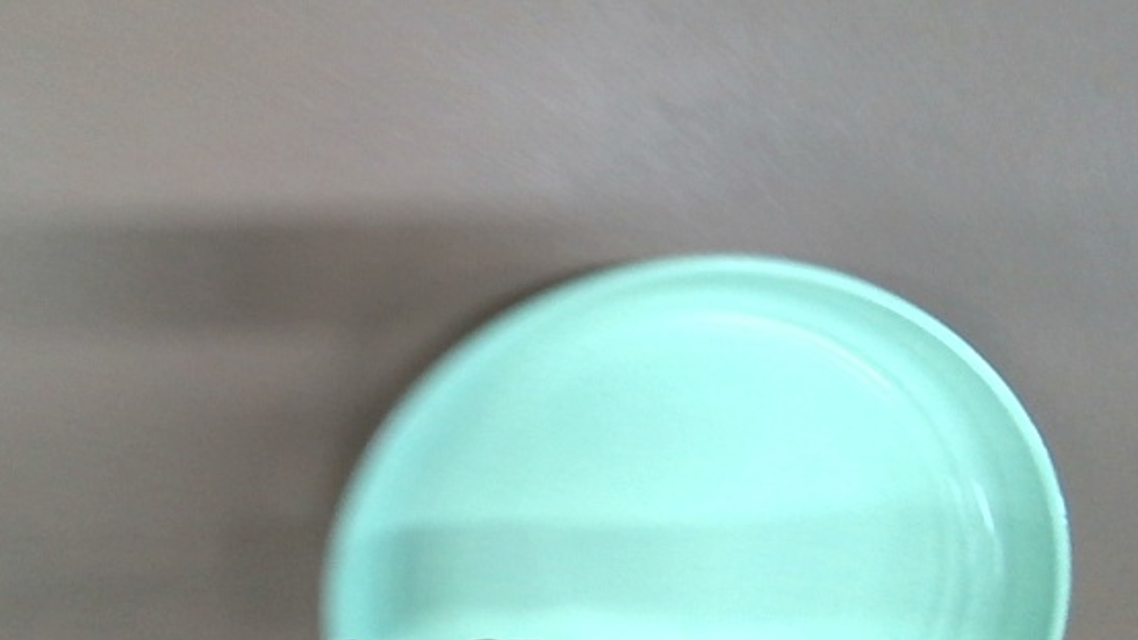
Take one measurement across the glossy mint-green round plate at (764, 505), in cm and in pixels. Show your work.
Physical size ≈ 18.1 cm
Edges: (404, 399), (1060, 635)
Size in the image = √((1060 − 404)² + (635 − 399)²) = 697 px
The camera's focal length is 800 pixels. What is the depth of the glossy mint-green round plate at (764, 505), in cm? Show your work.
Distance = focal length × physical size ÷ size in the image = 800 × 18.1 ÷ 697 = 20.8 cm
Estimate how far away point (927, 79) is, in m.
0.200
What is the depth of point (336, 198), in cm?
20.6
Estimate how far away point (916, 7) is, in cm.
19.6
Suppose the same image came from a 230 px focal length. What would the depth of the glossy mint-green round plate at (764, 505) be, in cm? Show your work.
Distance = focal length × physical size ÷ size in the image = 230 × 18.1 ÷ 697 = 6.0 cm
